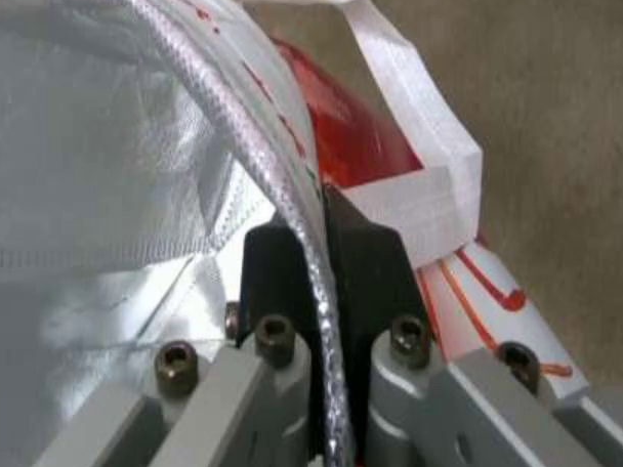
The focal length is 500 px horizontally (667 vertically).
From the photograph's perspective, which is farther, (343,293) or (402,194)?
(402,194)

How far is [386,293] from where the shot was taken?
0.350 ft

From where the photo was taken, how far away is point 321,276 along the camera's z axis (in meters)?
0.11

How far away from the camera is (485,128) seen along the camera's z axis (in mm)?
800

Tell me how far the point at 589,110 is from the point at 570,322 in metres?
0.27

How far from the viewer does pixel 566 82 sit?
0.81 m

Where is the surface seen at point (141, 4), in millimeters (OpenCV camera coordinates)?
(-43, -43, 119)

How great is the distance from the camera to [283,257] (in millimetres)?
114

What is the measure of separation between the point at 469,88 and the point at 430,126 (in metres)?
0.68

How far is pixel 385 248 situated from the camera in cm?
11.7

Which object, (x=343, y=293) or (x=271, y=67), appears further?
(x=271, y=67)

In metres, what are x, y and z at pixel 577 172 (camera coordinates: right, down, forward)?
(0.380, -0.067, 0.739)

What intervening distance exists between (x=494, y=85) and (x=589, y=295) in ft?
0.99

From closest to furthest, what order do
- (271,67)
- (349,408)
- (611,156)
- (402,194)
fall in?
(349,408), (271,67), (402,194), (611,156)

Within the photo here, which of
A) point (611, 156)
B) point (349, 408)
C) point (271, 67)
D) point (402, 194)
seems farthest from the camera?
point (611, 156)

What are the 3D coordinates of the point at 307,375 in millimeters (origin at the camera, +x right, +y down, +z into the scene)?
(-1, 20, 95)

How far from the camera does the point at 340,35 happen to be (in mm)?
953

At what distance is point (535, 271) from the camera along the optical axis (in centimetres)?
68.9

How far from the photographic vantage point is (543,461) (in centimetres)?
6.9

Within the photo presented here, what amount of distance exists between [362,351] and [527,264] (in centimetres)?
65.9

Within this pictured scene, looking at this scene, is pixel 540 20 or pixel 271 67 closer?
pixel 271 67

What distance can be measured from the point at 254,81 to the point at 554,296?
642 mm

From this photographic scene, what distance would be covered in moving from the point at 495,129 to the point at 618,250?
0.21 meters
